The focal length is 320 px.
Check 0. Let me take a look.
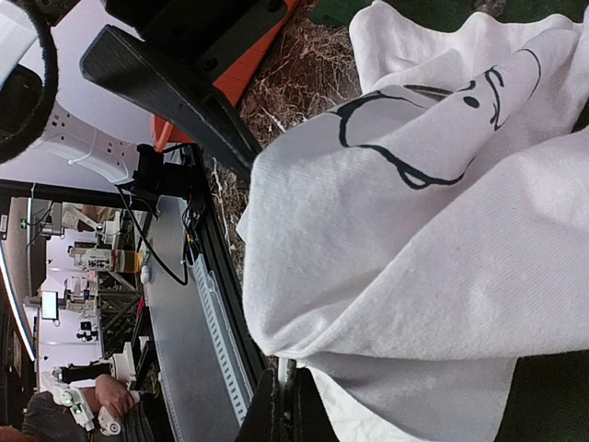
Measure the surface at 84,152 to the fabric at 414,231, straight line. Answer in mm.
about 452 mm
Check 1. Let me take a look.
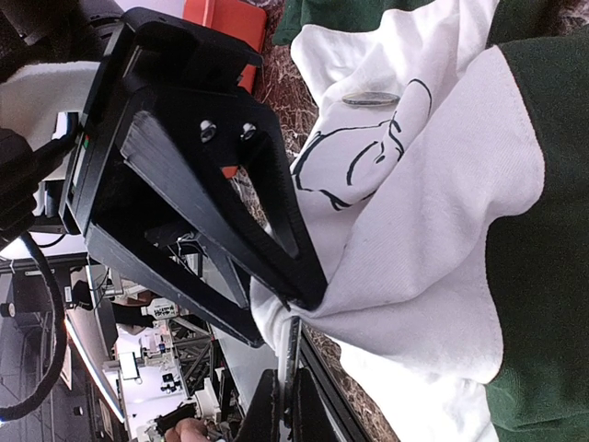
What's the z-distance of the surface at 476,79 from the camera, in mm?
about 94 mm
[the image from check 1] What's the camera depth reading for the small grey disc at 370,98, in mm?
about 233 mm
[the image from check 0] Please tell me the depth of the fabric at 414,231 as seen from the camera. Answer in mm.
about 81 mm
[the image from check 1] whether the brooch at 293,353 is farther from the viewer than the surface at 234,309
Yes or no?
no
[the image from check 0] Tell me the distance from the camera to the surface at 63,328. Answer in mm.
about 2835 mm
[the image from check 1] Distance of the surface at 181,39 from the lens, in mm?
about 88 mm
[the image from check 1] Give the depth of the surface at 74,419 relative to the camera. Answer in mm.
about 3179 mm
